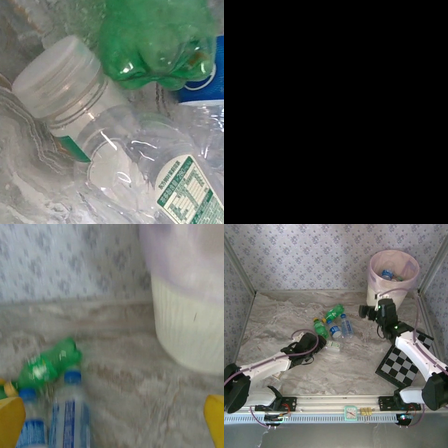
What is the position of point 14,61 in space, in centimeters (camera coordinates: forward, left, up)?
(14.8, 5.2, 2.7)

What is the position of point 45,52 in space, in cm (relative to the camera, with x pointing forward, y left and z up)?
(12.7, 3.0, 2.7)

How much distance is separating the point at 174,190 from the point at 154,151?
2.2 cm

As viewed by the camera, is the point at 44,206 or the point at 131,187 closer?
the point at 131,187

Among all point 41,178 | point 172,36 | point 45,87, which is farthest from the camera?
point 41,178

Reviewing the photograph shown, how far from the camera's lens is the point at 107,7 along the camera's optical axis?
0.155 meters

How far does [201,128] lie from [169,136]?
0.055m

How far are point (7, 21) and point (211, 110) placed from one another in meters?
0.137

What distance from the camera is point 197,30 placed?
14.5 centimetres

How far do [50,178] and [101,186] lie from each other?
0.039 m

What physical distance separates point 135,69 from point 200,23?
0.128ft

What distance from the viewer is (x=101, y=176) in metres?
0.138

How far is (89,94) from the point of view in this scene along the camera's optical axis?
12.5 cm

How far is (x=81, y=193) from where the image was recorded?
17.7 cm

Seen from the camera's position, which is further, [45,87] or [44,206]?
[44,206]

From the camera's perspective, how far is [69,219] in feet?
0.562

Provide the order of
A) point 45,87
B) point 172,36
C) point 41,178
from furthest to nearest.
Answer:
1. point 41,178
2. point 172,36
3. point 45,87

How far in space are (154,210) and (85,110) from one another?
0.201 feet

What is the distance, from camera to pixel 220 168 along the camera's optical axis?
193 millimetres

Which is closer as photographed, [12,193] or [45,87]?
[45,87]

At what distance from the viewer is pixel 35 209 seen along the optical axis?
0.516 feet

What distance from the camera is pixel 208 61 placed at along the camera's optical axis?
0.150 m

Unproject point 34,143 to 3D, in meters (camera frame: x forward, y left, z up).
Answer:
(0.157, 0.043, -0.018)
